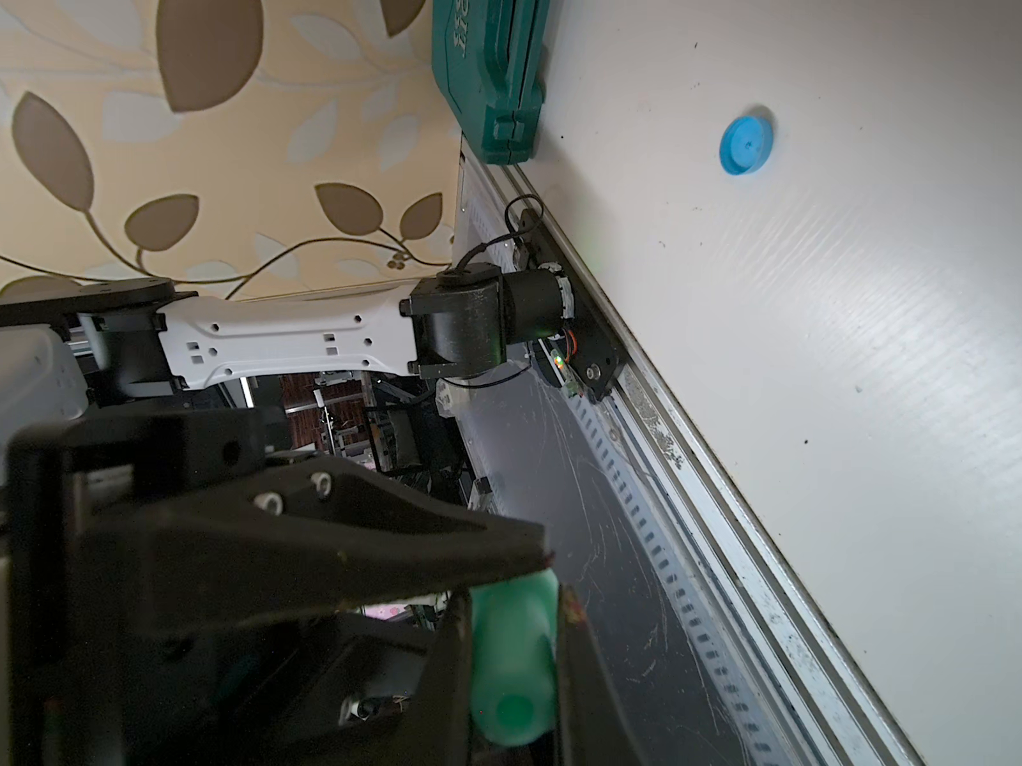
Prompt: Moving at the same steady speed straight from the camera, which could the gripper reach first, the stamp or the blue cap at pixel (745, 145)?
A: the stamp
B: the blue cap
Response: A

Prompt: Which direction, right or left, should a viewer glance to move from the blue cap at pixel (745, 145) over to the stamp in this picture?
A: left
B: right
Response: A

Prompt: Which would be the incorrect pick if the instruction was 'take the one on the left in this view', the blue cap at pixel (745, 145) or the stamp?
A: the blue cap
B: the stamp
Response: A

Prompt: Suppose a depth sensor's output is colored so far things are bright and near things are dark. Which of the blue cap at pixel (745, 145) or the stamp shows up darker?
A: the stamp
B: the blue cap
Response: A

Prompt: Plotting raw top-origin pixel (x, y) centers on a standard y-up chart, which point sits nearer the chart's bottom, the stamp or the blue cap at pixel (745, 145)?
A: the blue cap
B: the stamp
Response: A

